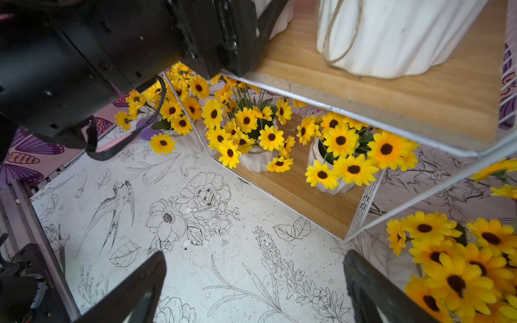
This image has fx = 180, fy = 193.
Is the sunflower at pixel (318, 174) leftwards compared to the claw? no
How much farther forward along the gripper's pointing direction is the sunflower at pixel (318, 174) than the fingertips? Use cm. 12.6 cm
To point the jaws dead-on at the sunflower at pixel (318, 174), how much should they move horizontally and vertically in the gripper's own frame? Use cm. right 7.6 cm, down 2.6 cm
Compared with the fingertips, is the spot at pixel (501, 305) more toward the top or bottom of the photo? bottom
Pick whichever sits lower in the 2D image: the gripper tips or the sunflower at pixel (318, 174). the gripper tips
